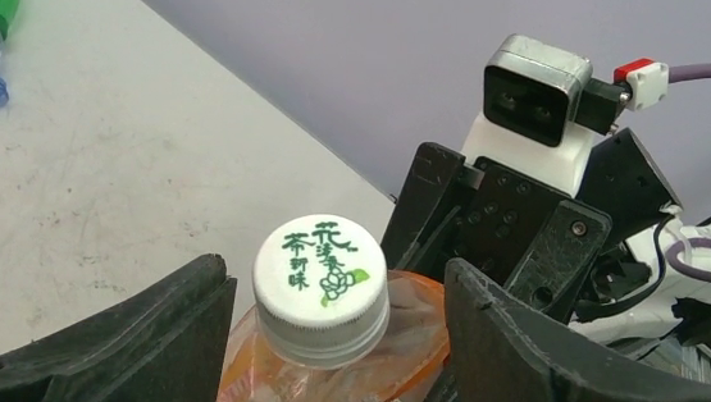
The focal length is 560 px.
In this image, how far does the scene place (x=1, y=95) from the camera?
1.898 ft

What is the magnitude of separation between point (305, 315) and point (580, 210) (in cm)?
16.2

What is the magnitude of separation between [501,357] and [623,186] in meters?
0.254

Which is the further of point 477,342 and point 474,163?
point 474,163

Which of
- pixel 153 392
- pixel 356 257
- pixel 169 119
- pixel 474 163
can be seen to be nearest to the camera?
pixel 153 392

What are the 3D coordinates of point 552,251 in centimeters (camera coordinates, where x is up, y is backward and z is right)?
(-2.2, -23.5, 8.4)

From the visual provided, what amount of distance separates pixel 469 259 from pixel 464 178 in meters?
0.038

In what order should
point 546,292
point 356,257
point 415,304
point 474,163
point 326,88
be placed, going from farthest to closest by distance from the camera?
1. point 326,88
2. point 474,163
3. point 546,292
4. point 415,304
5. point 356,257

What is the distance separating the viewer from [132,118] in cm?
66.7

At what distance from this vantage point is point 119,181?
60.6 centimetres

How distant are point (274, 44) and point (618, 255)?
1.982 feet

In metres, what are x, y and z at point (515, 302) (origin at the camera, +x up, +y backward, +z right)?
(-0.019, -0.106, 0.031)

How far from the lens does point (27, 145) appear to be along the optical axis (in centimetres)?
57.8

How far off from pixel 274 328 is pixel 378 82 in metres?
0.687

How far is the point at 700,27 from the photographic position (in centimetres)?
61.6

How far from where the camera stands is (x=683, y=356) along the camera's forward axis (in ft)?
3.128

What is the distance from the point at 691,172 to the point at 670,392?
762 mm

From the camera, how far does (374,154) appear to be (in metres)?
0.840

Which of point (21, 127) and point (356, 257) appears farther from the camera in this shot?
point (21, 127)

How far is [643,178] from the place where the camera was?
30.0 cm

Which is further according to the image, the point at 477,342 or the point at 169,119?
the point at 169,119

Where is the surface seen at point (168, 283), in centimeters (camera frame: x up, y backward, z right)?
(-1.7, -11.7, -3.9)

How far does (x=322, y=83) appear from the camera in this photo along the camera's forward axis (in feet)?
2.670
